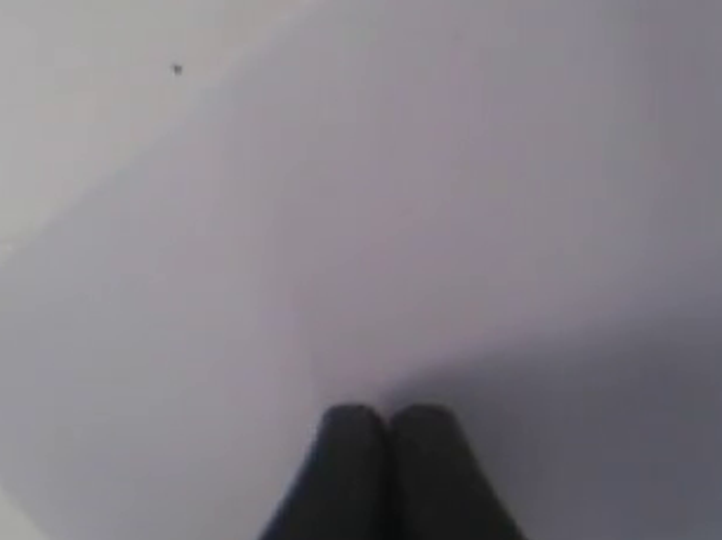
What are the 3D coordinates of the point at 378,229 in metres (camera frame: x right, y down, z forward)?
(0.002, -0.004, 0.118)

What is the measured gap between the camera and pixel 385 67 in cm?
11.5

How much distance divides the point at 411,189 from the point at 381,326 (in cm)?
1.4

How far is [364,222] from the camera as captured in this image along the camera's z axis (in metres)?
0.118

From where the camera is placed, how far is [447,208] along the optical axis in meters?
0.118

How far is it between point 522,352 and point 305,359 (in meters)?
0.022

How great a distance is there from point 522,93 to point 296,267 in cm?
2.9

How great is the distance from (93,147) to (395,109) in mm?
30

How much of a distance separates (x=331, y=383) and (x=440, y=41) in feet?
0.120

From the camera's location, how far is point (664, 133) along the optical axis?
117 mm

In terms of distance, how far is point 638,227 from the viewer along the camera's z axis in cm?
11.9

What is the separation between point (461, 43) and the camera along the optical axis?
11.5 cm

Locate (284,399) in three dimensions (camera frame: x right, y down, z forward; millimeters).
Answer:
(-8, 13, 121)

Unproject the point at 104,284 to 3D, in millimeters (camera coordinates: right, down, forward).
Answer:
(-26, 1, 118)

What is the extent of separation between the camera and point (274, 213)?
11.7 cm

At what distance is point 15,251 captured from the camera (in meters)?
0.117

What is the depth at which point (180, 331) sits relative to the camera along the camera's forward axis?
119 millimetres

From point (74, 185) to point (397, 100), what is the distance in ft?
0.110
